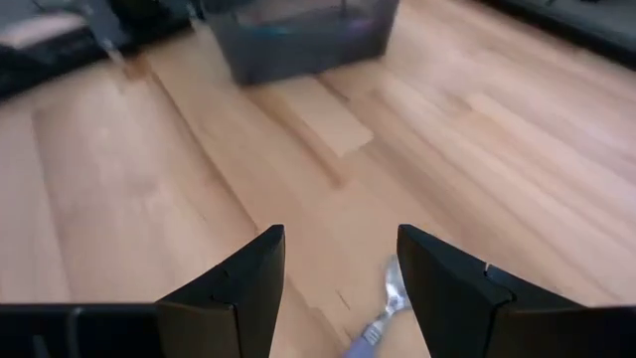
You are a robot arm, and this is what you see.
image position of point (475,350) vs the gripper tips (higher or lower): lower
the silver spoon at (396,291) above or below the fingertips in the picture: below
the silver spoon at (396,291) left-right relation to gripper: right
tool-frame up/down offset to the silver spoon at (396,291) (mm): down 90
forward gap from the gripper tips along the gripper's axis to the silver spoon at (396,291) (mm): 80
